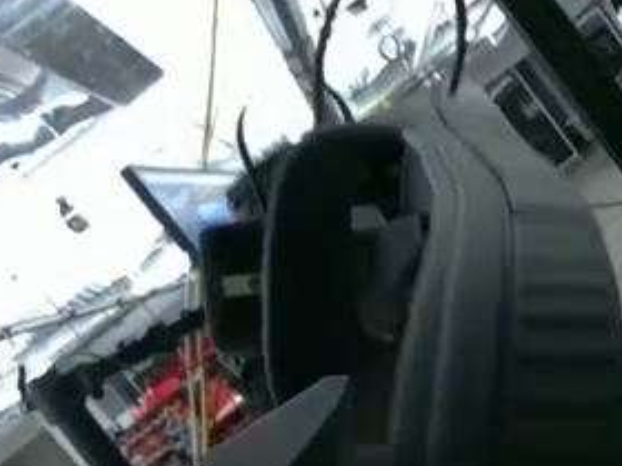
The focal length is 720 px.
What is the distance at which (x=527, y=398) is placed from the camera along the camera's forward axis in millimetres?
86

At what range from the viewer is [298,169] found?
0.657 feet

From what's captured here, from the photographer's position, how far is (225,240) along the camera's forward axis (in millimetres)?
339

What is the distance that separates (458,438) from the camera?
8.8 cm

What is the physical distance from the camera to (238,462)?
0.076m

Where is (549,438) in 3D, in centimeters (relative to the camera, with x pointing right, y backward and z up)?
(2.9, -8.4, -2.5)

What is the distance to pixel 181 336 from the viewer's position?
1.116 metres

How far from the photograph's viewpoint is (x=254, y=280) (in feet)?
1.129

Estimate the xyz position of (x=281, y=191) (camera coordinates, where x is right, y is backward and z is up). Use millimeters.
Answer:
(-7, -203, 11)

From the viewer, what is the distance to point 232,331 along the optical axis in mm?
333

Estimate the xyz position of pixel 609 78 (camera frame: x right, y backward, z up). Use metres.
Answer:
(0.268, -0.623, 0.140)

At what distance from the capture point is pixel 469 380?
8.9 cm
